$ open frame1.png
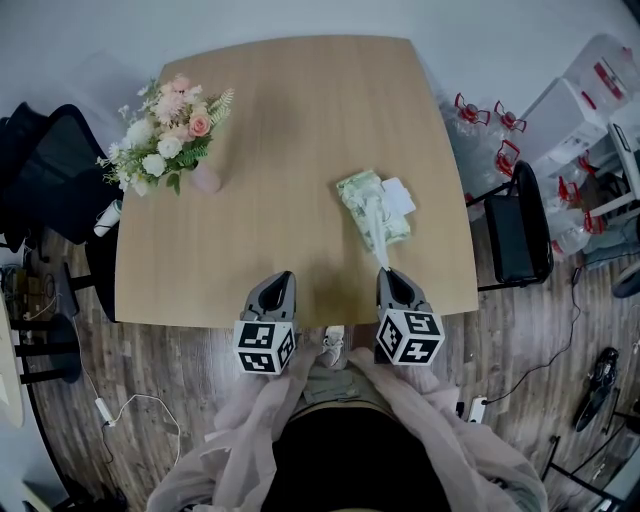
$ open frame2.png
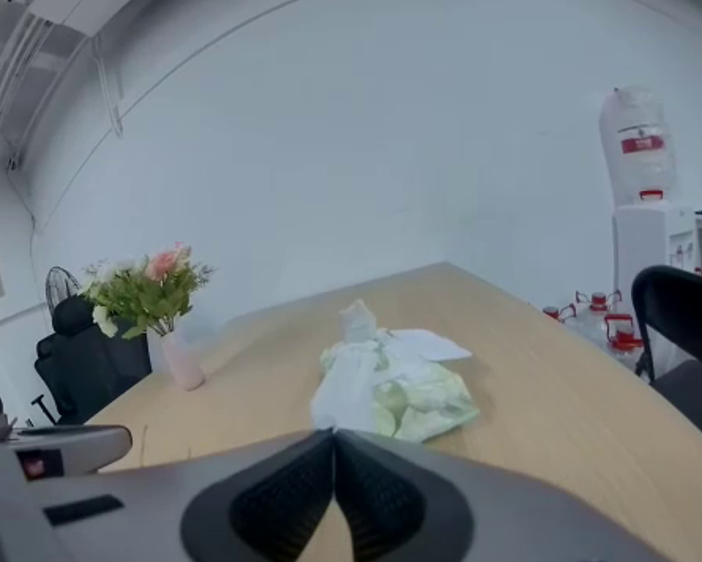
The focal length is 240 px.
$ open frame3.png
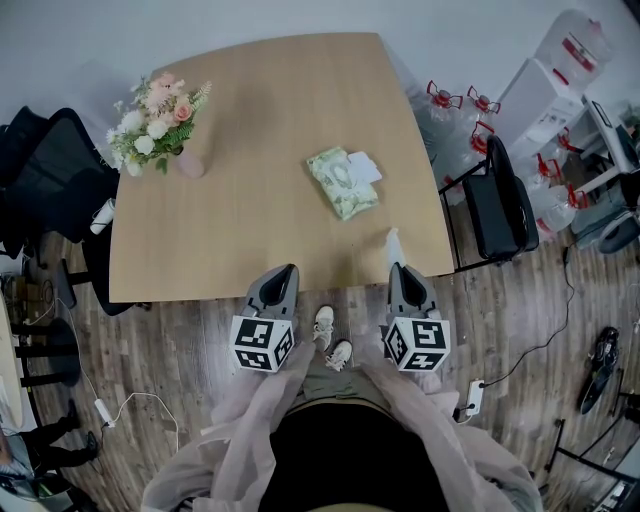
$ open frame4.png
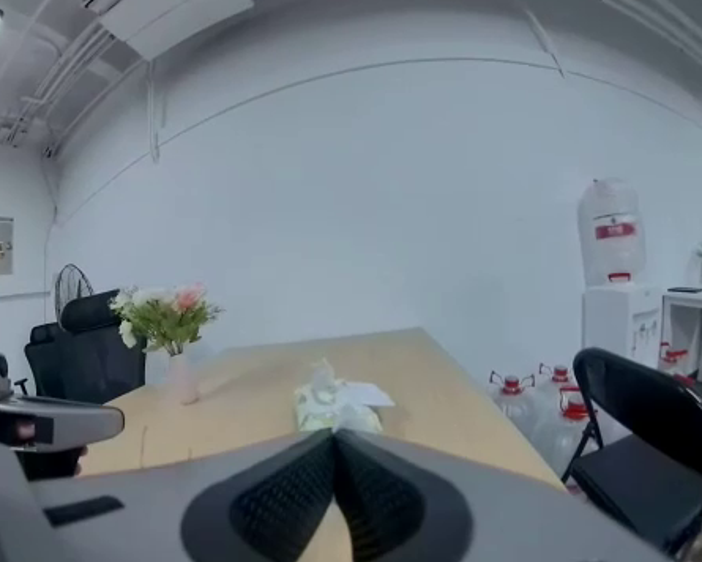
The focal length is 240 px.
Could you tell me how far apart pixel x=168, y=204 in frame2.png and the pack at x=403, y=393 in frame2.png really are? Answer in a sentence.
The distance is about 1336 mm.
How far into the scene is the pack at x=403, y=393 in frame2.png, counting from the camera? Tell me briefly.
Somewhere near 171 mm.
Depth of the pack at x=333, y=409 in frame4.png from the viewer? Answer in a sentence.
The depth is 279 mm.
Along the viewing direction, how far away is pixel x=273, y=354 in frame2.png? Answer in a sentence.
The depth is 470 mm.
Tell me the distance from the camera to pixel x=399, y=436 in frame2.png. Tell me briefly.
Looks like 156 mm.
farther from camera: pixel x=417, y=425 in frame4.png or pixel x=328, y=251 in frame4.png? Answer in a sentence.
Pixel x=328, y=251 in frame4.png is farther.
